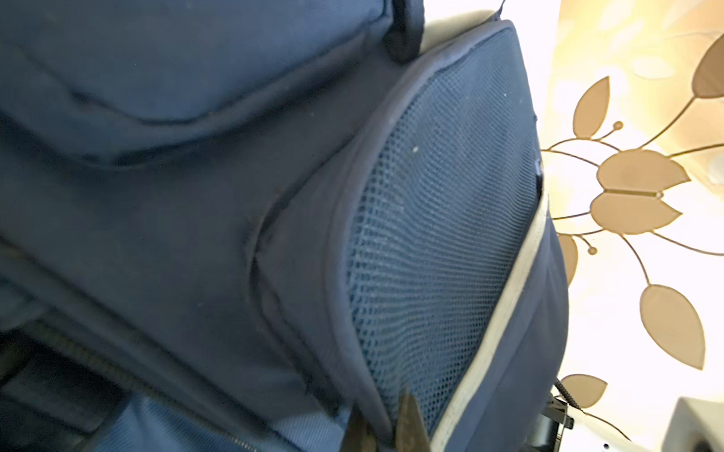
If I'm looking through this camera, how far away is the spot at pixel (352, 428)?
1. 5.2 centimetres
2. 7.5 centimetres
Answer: 2
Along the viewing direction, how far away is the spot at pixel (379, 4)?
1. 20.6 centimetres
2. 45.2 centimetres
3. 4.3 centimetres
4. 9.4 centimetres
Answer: 4
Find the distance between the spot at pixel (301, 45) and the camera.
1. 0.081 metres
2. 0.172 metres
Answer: 1
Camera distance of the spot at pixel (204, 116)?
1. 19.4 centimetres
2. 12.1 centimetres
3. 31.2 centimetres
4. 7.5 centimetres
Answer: 4
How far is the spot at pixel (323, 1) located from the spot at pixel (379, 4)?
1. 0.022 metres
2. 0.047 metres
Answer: 1
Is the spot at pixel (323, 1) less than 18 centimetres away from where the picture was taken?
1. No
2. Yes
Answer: 2
